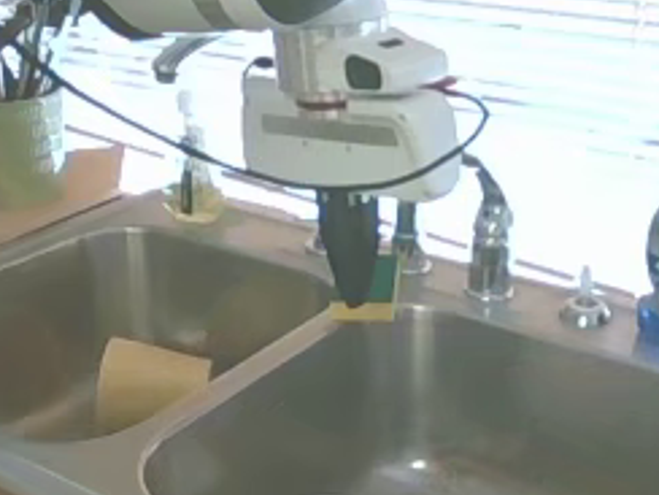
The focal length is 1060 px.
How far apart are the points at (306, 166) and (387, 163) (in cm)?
8.7
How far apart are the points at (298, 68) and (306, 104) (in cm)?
3.4
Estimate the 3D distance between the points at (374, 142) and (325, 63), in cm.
6.5
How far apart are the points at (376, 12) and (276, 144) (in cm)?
14.2
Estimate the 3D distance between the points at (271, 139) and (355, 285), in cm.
13.3
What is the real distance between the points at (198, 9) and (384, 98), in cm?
14.0
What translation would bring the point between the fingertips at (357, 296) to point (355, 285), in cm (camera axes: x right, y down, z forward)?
-0.2, -0.9, -1.8
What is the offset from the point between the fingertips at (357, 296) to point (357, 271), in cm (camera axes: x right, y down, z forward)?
0.0, -1.9, -2.5
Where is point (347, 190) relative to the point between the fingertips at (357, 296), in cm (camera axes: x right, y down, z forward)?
-0.8, -8.0, -4.6
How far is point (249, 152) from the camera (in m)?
0.861
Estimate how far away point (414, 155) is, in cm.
73.1
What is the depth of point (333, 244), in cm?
83.7
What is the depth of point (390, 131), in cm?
74.9
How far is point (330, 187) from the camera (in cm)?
81.8
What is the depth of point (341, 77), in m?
0.738
